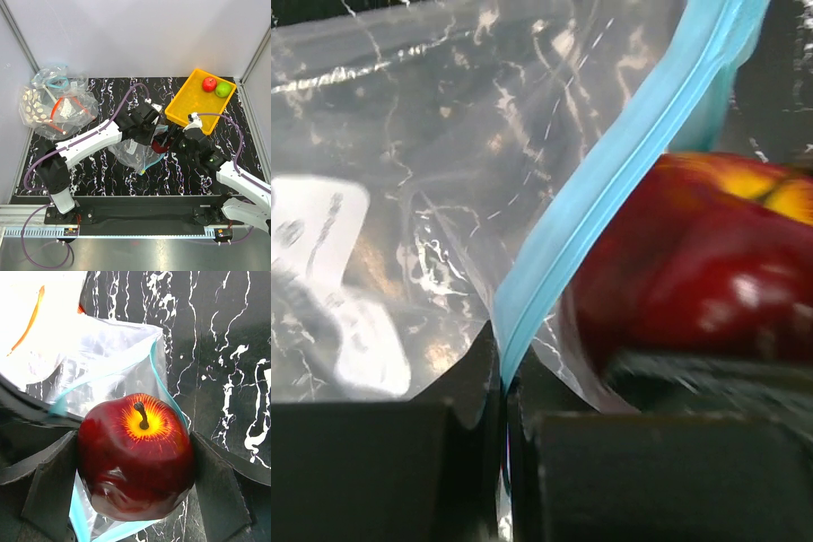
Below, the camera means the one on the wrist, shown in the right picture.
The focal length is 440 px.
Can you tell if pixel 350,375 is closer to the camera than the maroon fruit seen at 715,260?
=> No
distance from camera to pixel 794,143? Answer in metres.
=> Depth: 0.303 metres.
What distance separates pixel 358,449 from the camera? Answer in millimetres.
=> It's about 33 millimetres away.
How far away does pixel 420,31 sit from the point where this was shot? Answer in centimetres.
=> It's about 24.0 centimetres away.
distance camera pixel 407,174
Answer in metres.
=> Somewhere near 0.261 metres.
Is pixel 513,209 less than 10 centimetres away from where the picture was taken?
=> No
